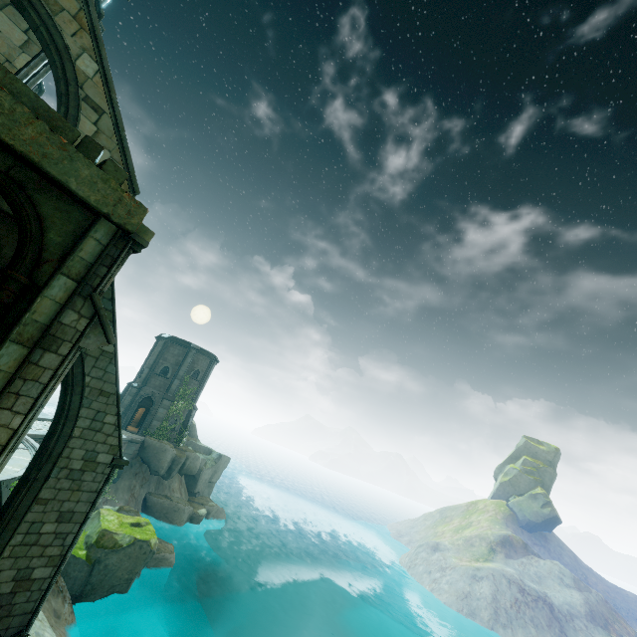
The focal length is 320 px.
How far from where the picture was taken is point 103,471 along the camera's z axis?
10.6 metres

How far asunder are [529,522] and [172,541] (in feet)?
181

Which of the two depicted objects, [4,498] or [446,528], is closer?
[4,498]

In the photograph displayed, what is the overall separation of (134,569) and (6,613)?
6896 millimetres

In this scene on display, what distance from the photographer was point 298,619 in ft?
108

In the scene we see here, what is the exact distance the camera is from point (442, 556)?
3878 centimetres

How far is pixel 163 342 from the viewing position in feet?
109

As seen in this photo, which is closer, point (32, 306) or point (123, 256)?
point (32, 306)

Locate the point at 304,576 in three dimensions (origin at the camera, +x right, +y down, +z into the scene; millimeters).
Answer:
(-1812, 32438, 40000)

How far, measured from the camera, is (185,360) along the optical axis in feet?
108

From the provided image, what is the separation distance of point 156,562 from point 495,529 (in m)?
51.2

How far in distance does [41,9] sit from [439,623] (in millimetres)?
46983

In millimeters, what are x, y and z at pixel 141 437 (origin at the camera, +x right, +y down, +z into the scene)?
(-15904, 10707, 28672)

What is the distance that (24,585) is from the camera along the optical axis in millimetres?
9141

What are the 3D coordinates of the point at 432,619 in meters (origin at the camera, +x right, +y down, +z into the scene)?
(10.86, 28.70, 30.36)

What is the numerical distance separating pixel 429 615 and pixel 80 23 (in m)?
46.8

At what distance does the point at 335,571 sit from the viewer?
146 ft

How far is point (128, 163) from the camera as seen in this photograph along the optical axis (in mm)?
10656

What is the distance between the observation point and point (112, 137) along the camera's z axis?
33.8 feet

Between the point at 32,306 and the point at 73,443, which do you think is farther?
the point at 73,443

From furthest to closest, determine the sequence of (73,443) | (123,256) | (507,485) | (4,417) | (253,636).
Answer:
(507,485) → (253,636) → (73,443) → (123,256) → (4,417)

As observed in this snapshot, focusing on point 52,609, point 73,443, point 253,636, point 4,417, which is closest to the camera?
point 4,417

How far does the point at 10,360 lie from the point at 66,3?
10.6m
